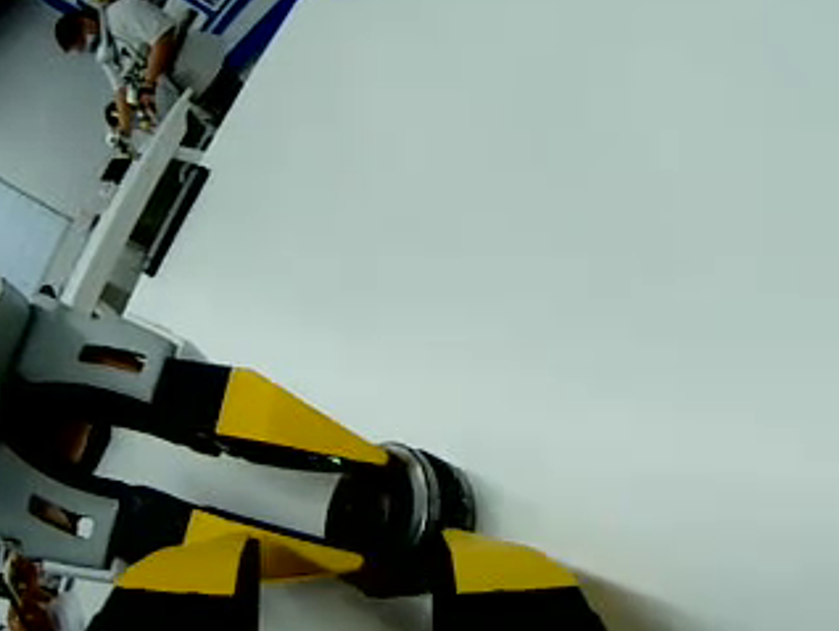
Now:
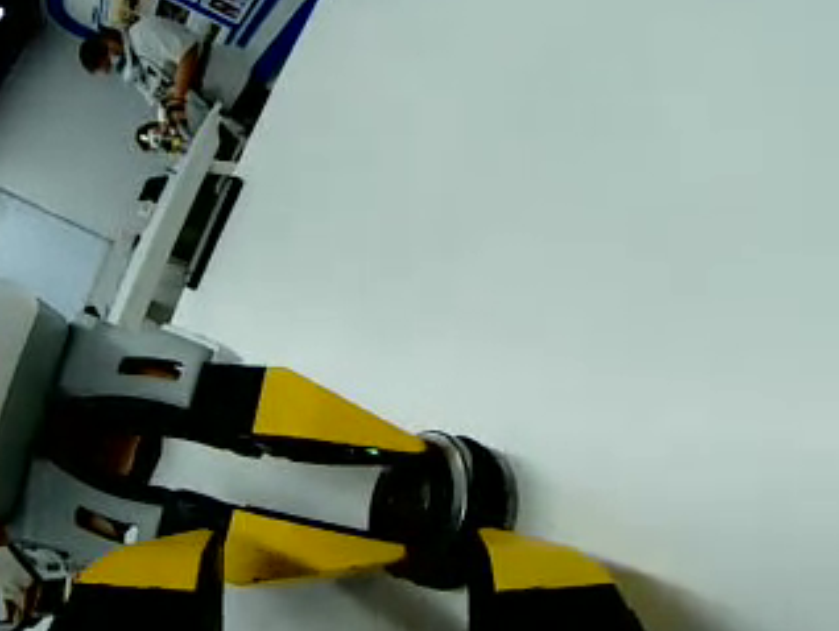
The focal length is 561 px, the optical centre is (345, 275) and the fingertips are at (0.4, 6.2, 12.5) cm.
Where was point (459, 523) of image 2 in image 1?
[419, 534]
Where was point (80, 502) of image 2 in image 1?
[34, 491]
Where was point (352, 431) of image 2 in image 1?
[315, 439]
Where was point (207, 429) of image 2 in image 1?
[165, 423]
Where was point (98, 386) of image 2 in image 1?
[58, 373]
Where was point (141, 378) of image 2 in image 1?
[101, 368]
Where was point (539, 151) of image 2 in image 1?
[516, 168]
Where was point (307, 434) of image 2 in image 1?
[270, 438]
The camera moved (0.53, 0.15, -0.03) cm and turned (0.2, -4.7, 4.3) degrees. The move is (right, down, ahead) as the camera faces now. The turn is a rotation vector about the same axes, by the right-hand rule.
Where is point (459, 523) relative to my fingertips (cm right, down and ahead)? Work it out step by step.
In image 1: (419, 534)
Lens distortion: too large to triangulate
Depth by eye ≈ 12.2 cm
Right of the camera ≈ 2.7 cm
Down from the camera ≈ 5.9 cm
From the fingertips = (right, down, depth) - fingertips = (2.7, 5.9, 12.2) - (0.4, 6.2, 12.5) = (2.3, -0.3, -0.3) cm
Between the fingers? maybe
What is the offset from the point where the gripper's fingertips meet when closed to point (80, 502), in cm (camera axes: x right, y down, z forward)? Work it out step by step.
In image 1: (34, 491)
Lens distortion: too large to triangulate
Depth by eye ≈ 14.6 cm
Right of the camera ≈ -8.0 cm
Down from the camera ≈ 6.9 cm
From the fingertips = (right, down, depth) - fingertips = (-8.0, 6.9, 14.6) - (0.4, 6.2, 12.5) = (-8.4, 0.7, 2.1) cm
Between the fingers? no
